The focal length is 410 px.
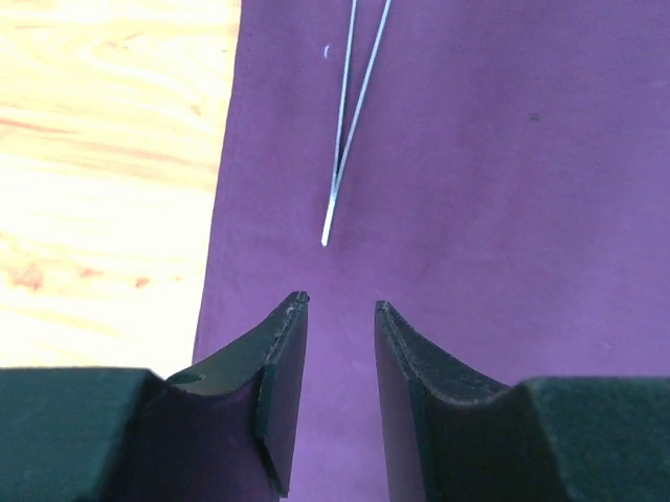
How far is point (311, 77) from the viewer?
18.8 cm

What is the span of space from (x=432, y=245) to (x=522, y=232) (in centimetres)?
4.3

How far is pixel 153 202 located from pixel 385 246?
123mm

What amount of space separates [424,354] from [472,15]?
15.8 centimetres

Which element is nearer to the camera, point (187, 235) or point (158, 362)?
point (187, 235)

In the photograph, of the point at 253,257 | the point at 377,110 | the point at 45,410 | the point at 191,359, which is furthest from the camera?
the point at 191,359

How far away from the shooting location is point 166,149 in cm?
20.6

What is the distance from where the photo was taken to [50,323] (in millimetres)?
238

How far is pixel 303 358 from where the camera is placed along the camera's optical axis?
136 millimetres

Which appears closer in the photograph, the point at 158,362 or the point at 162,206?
the point at 162,206

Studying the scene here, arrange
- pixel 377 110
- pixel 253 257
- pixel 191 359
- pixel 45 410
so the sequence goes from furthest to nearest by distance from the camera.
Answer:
pixel 191 359, pixel 253 257, pixel 377 110, pixel 45 410

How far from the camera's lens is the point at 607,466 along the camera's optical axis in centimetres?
3.0

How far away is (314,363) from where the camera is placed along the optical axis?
22.2cm

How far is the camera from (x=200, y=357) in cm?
22.7

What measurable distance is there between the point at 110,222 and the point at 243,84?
4.10 inches

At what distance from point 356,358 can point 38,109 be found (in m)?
0.21

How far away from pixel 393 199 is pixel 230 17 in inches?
4.47

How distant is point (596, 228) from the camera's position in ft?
0.63

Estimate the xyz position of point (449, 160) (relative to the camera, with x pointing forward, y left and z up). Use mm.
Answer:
(192, -51, 44)

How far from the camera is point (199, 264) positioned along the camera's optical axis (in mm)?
218

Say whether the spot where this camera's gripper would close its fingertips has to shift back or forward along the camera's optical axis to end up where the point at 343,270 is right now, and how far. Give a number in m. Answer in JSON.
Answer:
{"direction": "forward", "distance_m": 0.059}

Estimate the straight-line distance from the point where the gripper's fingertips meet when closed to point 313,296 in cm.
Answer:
6.5

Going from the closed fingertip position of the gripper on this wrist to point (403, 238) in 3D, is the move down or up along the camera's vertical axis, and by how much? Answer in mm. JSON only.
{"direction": "up", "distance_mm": 26}

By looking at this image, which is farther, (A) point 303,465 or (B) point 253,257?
(A) point 303,465

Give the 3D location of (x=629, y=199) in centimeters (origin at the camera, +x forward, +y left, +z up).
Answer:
(18.8, -13.4, 2.6)

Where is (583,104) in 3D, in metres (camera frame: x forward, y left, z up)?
(0.181, -0.108, 0.068)

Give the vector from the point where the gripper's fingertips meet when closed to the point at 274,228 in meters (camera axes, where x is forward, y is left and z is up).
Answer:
(0.057, 0.033, 0.032)
